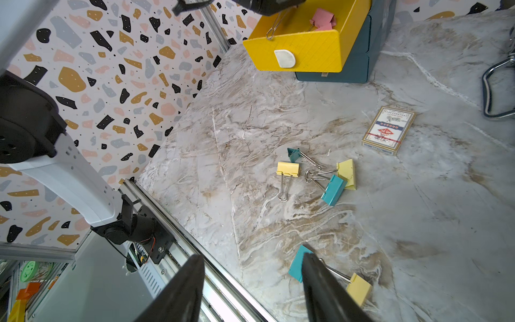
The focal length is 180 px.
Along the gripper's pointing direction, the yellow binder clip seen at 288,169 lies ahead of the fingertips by 11.4 inches.
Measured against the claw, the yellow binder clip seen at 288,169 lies right.
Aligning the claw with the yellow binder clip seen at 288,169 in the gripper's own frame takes 3.0 inches right and 4.3 inches down.
